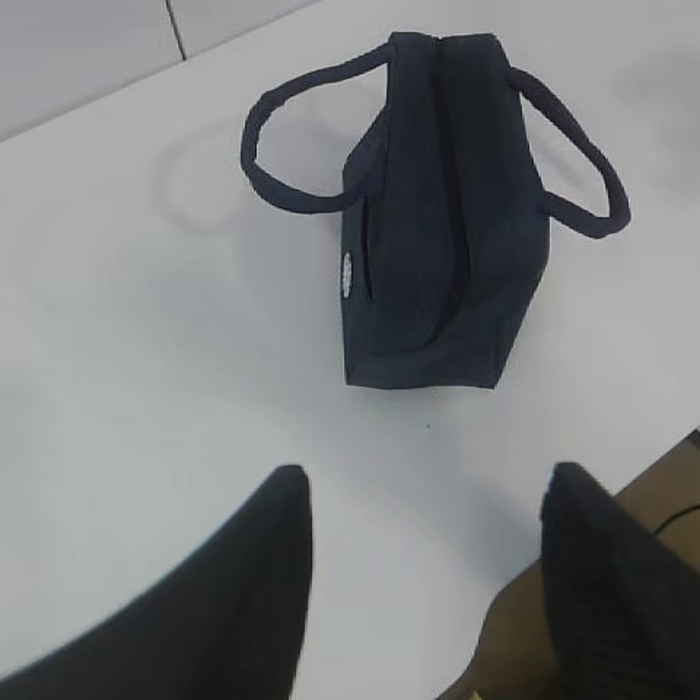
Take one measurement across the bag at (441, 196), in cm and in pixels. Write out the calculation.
True size ≈ 23.5 cm
Endpoints: (370, 51), (513, 342)
Size in the image = √((513 − 370)² + (342 − 51)²) = 324 px
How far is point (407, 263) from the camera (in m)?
0.43
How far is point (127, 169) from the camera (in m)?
0.67
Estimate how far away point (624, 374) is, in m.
0.60
